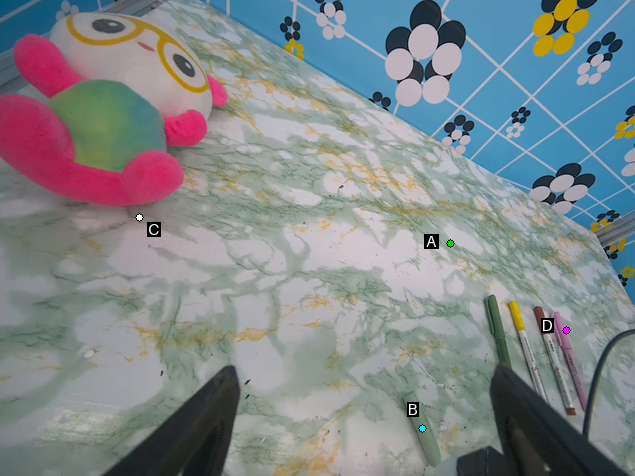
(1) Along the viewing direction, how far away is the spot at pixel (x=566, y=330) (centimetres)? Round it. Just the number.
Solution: 42
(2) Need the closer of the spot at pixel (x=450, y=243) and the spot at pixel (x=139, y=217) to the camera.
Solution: spot at pixel (x=139, y=217)
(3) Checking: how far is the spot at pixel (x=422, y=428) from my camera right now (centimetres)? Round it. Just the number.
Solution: 26
